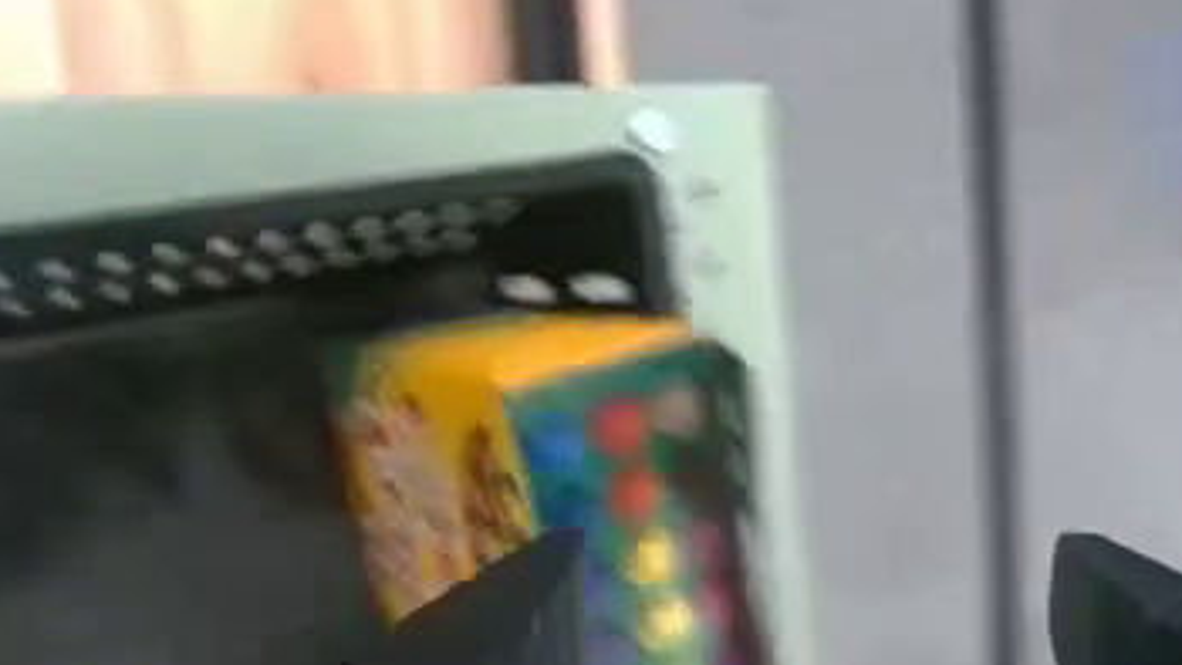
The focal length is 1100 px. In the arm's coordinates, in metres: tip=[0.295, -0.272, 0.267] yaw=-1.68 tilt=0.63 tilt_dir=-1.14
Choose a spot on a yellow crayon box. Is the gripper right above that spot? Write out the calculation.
Yellow crayon box: pixel (639, 548)
Going straight down, the gripper lands at: (702, 525)
Gap right in the image ≈ -0.008 m
Gap up in the image ≈ -0.002 m
Image right, in the arm's axes = (cos(yaw), sin(yaw)) = (cos(-1.68), sin(-1.68)) = (-0.109, -0.994)
Image up, in the arm's axes = (-sin(yaw), cos(yaw)) = (0.994, -0.109)
Move = gap right · image right + gap up · image up = -0.008 · (-0.109, -0.994) + (-0.002) · (0.994, -0.109) = (-0.001, 0.008) m
Target = tip + move = (0.295, -0.272) + (-0.001, 0.008) = (0.294, -0.264) m
Distance to move = √((-0.001)² + 0.008²) = 0.008 m
Lined up (within 0.02 m)? 0.008 < 0.02, so yes
